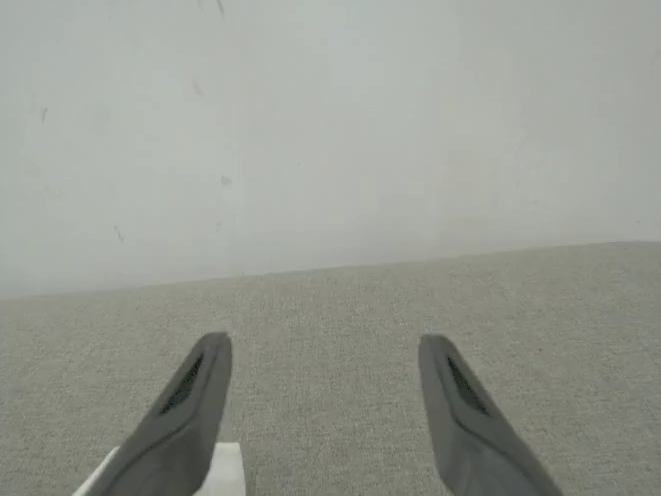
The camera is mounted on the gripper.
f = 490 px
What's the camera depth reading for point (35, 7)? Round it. 43 centimeters
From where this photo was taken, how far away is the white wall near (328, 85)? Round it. 46 centimeters
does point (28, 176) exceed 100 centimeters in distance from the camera No
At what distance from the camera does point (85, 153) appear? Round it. 48 centimeters
